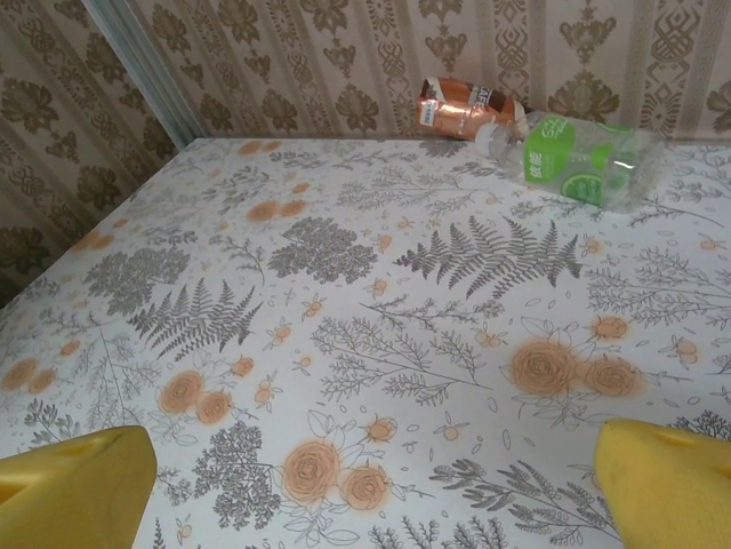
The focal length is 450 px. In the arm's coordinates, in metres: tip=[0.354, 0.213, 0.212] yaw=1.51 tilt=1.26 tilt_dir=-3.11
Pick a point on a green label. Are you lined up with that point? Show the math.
Green label: pixel (571, 154)
Where the gripper would land if it went straight down: below the image
Offset right in the image ≈ 0.139 m
Offset up in the image ≈ 0.290 m
Image right, in the arm's axes = (cos(yaw), sin(yaw)) = (cos(1.51), sin(1.51)) = (0.061, 0.998)
Image up, in the arm's axes = (-sin(yaw), cos(yaw)) = (-0.998, 0.061)
Move = offset right * image right + offset up * image up = 0.139 * (0.061, 0.998) + 0.290 * (-0.998, 0.061) = (-0.281, 0.156) m
Goal = tip + move = (0.354, 0.213) + (-0.281, 0.156) = (0.073, 0.369) m
Length of the move = sqrt((-0.281)^2 + 0.156^2) = 0.321 m
Lined up (within 0.02 m)? 0.321 >= 0.02, so no
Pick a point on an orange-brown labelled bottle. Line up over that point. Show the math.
Orange-brown labelled bottle: pixel (457, 109)
Where the gripper would land if it went straight down: below the image
Offset right in the image ≈ 0.066 m
Offset up in the image ≈ 0.421 m
Image right, in the arm's axes = (cos(yaw), sin(yaw)) = (cos(1.51), sin(1.51)) = (0.061, 0.998)
Image up, in the arm's axes = (-sin(yaw), cos(yaw)) = (-0.998, 0.061)
Move = offset right * image right + offset up * image up = 0.066 * (0.061, 0.998) + 0.421 * (-0.998, 0.061) = (-0.416, 0.092) m
Goal = tip + move = (0.354, 0.213) + (-0.416, 0.092) = (-0.062, 0.305) m
Length of the move = sqrt((-0.416)^2 + 0.092^2) = 0.426 m
Lined up to begin with (within 0.02 m)? 0.426 >= 0.02, so no
